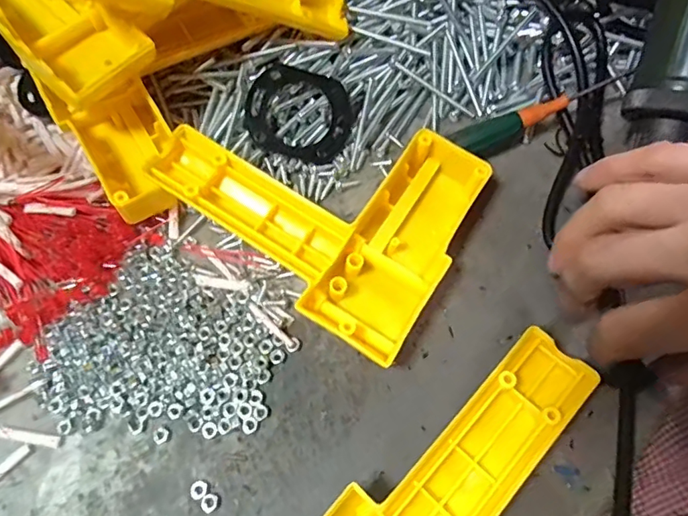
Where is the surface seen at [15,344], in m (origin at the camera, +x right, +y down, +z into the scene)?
(-0.164, 0.043, 0.255)

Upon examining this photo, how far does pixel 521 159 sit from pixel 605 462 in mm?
158

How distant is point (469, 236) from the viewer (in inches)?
10.46

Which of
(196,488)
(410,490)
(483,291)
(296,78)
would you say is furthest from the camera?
(296,78)

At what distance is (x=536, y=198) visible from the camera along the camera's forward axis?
271mm

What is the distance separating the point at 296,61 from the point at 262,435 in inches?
8.17

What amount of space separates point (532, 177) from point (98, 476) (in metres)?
0.259

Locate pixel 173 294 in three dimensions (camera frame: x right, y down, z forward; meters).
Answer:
(-0.087, 0.019, 0.260)

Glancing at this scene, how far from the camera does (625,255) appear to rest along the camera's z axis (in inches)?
7.35

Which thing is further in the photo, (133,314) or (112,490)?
(133,314)

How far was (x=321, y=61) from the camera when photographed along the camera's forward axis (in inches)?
11.79

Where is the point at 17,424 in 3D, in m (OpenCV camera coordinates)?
(-0.151, 0.077, 0.236)

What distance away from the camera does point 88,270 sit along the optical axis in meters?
0.263

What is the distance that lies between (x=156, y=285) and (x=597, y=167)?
21.8 centimetres

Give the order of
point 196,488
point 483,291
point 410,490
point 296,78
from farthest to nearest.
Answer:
point 296,78
point 483,291
point 196,488
point 410,490

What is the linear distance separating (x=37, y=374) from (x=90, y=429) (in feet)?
0.127

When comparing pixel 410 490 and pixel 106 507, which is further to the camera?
pixel 106 507

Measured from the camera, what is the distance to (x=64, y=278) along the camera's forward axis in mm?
260

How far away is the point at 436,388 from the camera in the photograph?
0.765ft

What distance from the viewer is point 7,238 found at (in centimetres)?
27.1

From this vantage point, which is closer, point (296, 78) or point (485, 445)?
point (485, 445)

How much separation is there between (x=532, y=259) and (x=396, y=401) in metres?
0.099

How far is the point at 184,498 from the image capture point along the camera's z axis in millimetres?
220
